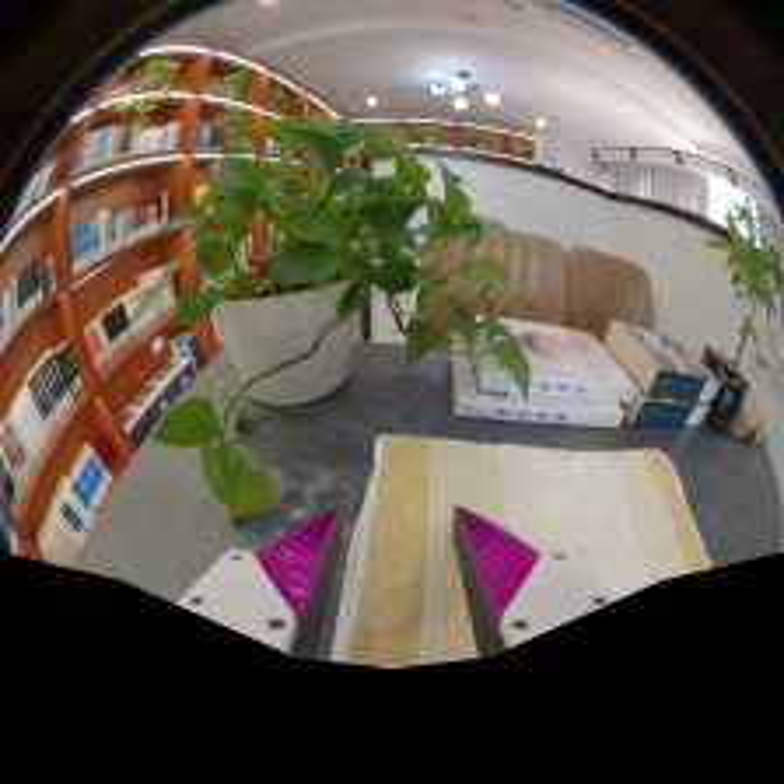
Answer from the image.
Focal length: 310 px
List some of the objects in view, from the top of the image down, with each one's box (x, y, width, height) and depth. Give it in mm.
1. green potted plant: [420, 126, 21, 21], 3145 mm
2. green potted plant: [472, 133, 22, 17], 3121 mm
3. brown leather chair: [430, 231, 137, 95], 699 mm
4. brown leather chair: [567, 245, 84, 95], 775 mm
5. white plant pot: [214, 280, 140, 126], 256 mm
6. white book: [476, 318, 161, 84], 322 mm
7. white book: [452, 354, 171, 73], 303 mm
8. beige striped cloth: [332, 434, 378, 234], 187 mm

